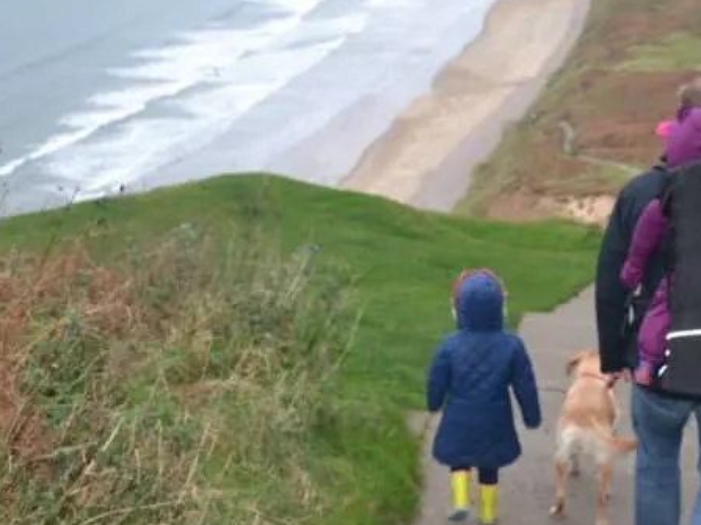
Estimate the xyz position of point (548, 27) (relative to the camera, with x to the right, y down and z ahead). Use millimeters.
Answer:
(8932, -10643, 64710)

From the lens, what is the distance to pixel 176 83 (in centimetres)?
5177

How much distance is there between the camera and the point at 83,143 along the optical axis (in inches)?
1615

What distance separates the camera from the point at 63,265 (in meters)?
8.96

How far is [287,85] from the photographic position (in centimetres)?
5136

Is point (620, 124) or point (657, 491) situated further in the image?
point (620, 124)

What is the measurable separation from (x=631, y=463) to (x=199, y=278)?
3.15 m

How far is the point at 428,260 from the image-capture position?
1681 cm

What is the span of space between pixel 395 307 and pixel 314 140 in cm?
2934

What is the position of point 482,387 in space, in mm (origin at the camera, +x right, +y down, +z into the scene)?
(600, 572, 6540)

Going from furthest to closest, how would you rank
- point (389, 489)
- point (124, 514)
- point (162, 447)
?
point (389, 489)
point (162, 447)
point (124, 514)

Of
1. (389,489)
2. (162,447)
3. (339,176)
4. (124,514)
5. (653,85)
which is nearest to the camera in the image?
(124,514)

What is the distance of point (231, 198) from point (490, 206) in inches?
571

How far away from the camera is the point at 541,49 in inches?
2322

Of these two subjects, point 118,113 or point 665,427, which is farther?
point 118,113

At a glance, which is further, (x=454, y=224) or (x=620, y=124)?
(x=620, y=124)

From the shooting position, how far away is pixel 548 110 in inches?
1737

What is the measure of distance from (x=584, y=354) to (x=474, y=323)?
1276mm

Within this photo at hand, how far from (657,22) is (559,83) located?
1266 cm

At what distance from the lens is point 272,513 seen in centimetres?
620

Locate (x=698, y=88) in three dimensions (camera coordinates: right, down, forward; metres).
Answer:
(1.28, -0.64, 5.23)

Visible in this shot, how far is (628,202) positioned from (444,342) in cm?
169

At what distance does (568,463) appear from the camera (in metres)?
6.71
